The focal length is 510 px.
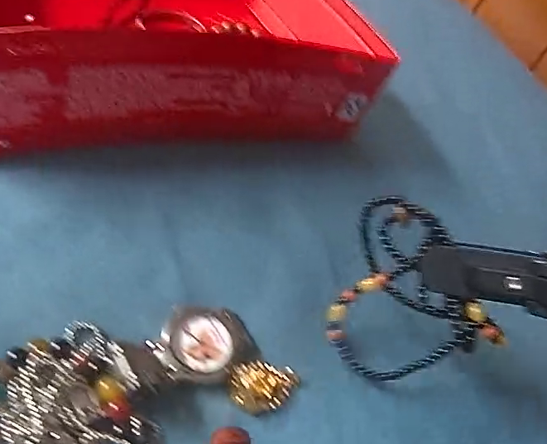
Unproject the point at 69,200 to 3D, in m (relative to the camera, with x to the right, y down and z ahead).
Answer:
(-0.084, -0.012, 0.202)

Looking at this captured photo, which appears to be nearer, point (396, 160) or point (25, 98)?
point (25, 98)

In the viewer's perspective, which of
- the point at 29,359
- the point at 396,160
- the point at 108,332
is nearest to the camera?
the point at 29,359

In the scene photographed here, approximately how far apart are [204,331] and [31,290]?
0.07m

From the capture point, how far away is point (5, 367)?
0.464ft

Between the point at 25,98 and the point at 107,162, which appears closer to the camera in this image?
the point at 25,98

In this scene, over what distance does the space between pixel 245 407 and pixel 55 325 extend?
7.4 centimetres

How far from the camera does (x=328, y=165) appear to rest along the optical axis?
29.1 centimetres

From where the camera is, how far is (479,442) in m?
0.21

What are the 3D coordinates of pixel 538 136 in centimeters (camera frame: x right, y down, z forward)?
(30.1, -11.4, 52.7)

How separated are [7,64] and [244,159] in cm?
12.7

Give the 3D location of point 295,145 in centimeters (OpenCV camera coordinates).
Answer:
(1.3, -4.4, 29.1)

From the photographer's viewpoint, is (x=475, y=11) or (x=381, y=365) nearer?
(x=381, y=365)

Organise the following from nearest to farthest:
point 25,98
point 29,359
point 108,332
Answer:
point 29,359, point 108,332, point 25,98

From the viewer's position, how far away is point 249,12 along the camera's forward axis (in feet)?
1.27

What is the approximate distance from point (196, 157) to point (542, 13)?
1886 millimetres

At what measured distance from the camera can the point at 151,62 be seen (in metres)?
0.21

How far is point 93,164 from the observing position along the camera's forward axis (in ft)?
0.72

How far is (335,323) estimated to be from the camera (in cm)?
21.7

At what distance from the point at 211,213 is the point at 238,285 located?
39mm

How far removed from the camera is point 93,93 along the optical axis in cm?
21.3

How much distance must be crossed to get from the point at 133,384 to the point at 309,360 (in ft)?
0.24

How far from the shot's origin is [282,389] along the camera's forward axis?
181 mm
